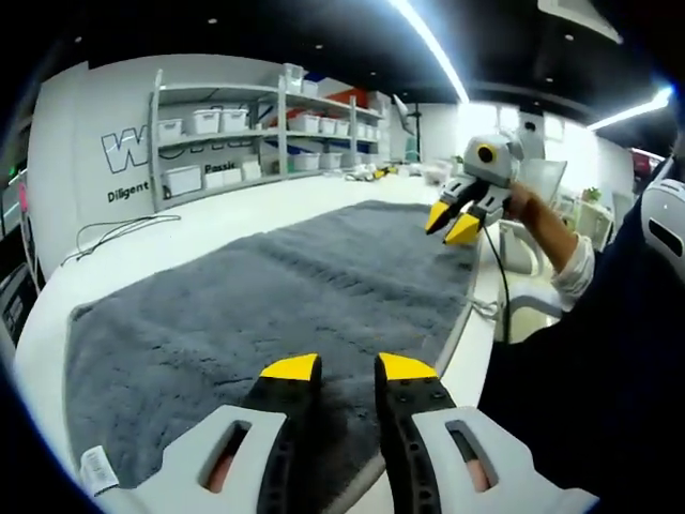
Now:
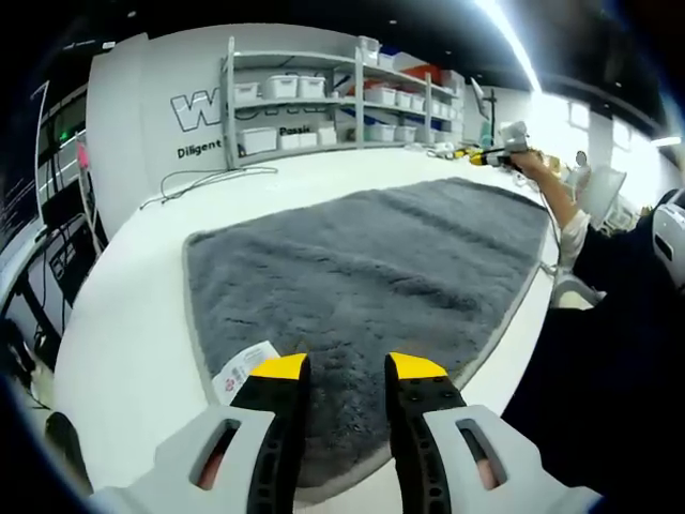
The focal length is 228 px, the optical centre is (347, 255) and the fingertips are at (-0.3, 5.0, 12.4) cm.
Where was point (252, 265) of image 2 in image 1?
[105, 349]
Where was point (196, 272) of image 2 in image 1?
[70, 355]
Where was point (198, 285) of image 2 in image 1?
[69, 371]
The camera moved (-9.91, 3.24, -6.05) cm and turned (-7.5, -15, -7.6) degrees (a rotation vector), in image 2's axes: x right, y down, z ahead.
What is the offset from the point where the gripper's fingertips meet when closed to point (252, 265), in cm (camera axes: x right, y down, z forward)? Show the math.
In image 1: (105, 349)
Lens distortion: too large to triangulate
Depth ≈ 22.6 cm
Right of the camera ≈ -10.1 cm
Down from the camera ≈ 1.0 cm
Offset = (right, down, depth) − fingertips = (-10.1, 1.0, 22.6) − (-0.3, 5.0, 12.4) = (-9.8, -4.0, 10.2) cm
Would closing now pinch that exact spot? no
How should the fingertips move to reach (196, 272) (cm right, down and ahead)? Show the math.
In image 1: (70, 355)
Lens distortion: too large to triangulate
Depth ≈ 21.3 cm
Right of the camera ≈ -16.8 cm
Down from the camera ≈ 1.9 cm
Offset = (right, down, depth) − fingertips = (-16.8, 1.9, 21.3) − (-0.3, 5.0, 12.4) = (-16.5, -3.1, 8.9) cm
Would closing now pinch that exact spot? no
